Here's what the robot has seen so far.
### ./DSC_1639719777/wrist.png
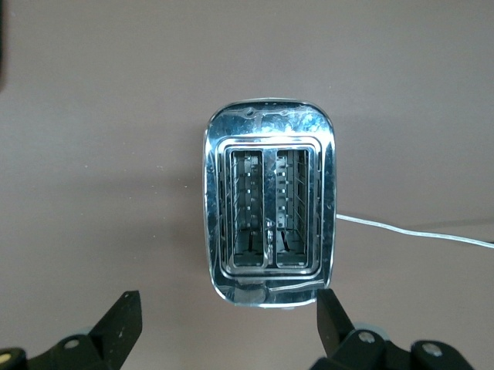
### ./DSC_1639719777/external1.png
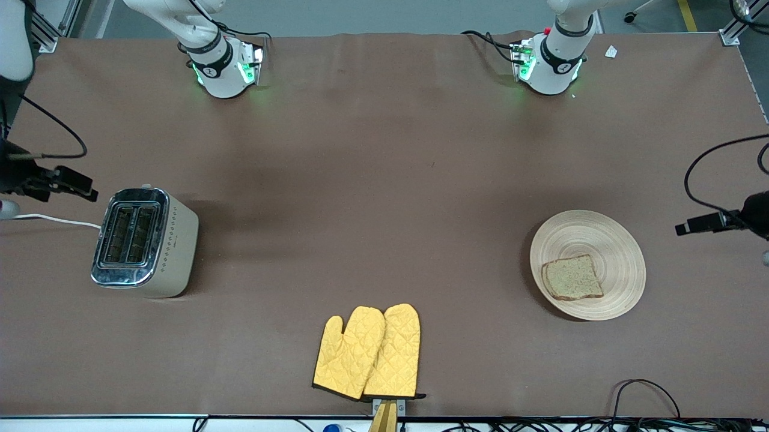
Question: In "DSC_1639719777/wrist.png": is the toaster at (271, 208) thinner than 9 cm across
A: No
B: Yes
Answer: A

